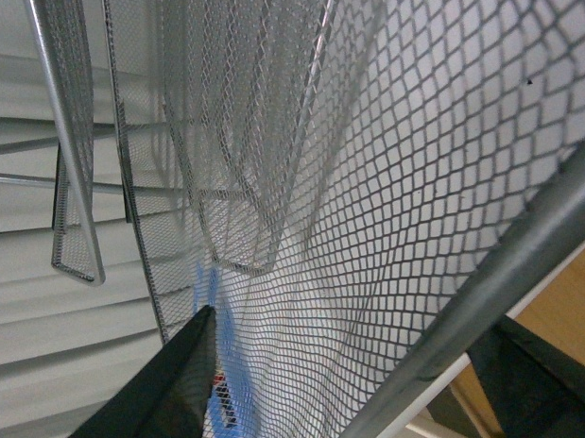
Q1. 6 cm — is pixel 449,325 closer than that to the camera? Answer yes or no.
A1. No

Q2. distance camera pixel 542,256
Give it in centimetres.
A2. 7.2

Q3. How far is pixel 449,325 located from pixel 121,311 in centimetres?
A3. 82.5

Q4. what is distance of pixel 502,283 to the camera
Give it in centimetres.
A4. 7.8

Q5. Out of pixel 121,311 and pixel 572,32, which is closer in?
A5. pixel 572,32

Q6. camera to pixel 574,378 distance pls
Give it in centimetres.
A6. 6.9

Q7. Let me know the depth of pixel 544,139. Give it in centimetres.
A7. 10.9

